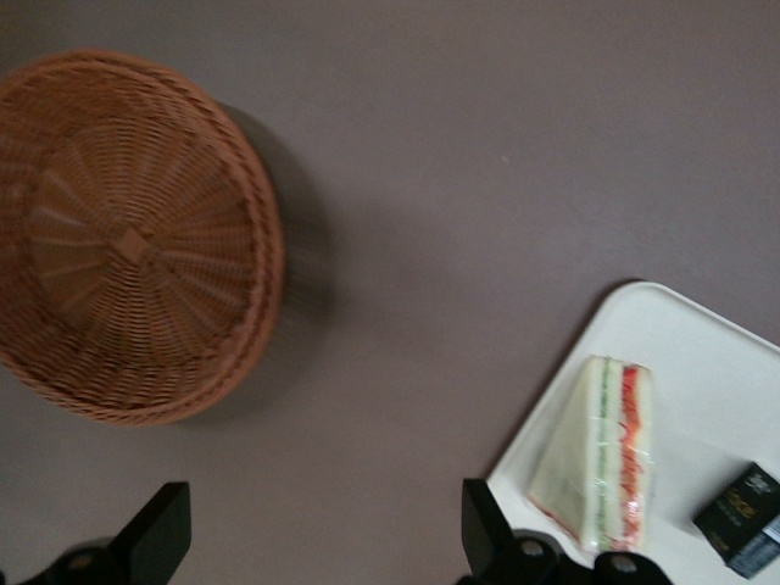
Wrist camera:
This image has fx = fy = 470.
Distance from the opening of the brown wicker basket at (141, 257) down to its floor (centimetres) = 5
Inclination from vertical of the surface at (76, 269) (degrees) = 90
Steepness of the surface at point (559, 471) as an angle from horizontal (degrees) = 69
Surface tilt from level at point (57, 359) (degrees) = 56
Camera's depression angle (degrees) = 78
